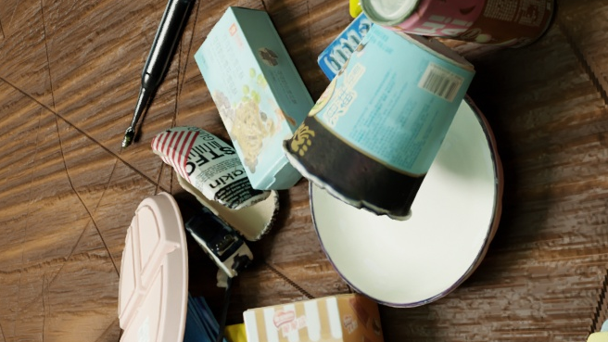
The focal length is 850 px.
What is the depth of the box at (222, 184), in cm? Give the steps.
Endpoints: (166, 129), (269, 231)
Real size ≈ 14.9 cm
Size in the image = √((269 − 166)² + (231 − 129)²) = 145 px
Distance from the camera = focal length × real size ÷ size in the image = 850 × 14.9 ÷ 145 = 87.3 cm
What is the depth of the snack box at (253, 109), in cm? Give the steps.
Endpoints: (222, 14), (299, 178)
Real size ≈ 17.5 cm
Size in the image = √((299 − 222)² + (178 − 14)²) = 181 px
Distance from the camera = focal length × real size ÷ size in the image = 850 × 17.5 ÷ 181 = 82.2 cm
